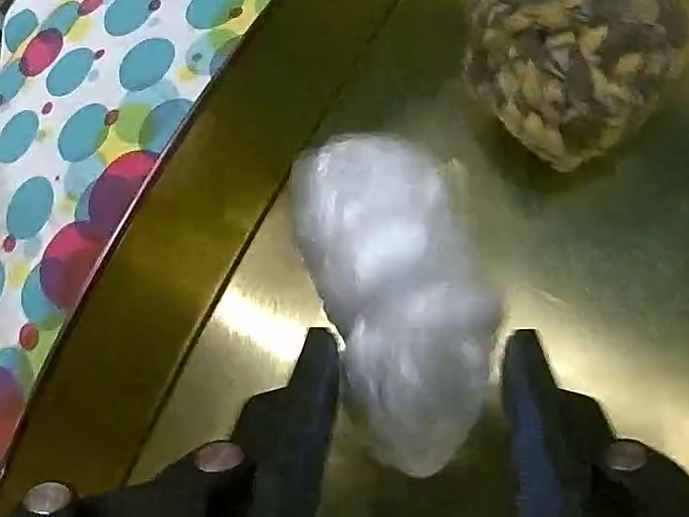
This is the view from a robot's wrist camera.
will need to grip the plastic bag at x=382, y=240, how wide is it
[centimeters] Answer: The plastic bag at x=382, y=240: about 3.1 centimeters.
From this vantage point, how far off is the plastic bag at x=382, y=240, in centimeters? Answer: 11.3 centimeters, roughly.
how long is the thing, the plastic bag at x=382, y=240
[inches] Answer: Probably 2.7 inches.
